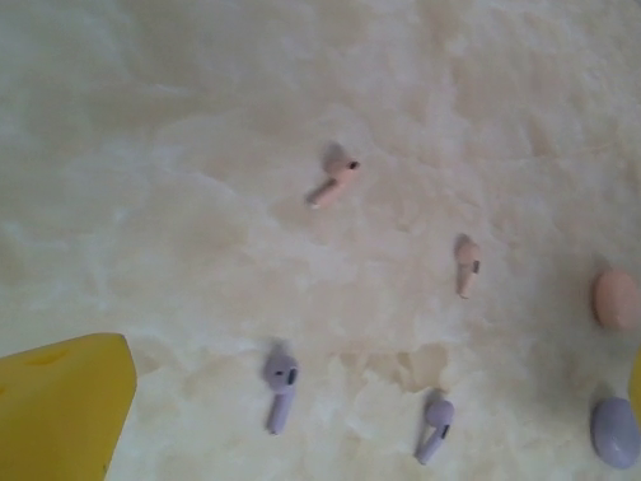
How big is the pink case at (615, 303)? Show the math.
Actual size ≈ 4.8 cm
Endpoints: (615, 269), (615, 330)
Size in pixels = 330 − 269 = 61 px
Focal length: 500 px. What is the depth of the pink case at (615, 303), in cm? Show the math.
Depth = focal length × actual size ÷ size in pixels = 500 × 4.8 ÷ 61 = 39.3 cm
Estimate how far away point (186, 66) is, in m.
0.214
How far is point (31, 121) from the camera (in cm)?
17.4
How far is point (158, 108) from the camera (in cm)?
20.3
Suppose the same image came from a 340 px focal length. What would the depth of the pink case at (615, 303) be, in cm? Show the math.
Depth = focal length × actual size ÷ size in pixels = 340 × 4.8 ÷ 61 = 26.8 cm
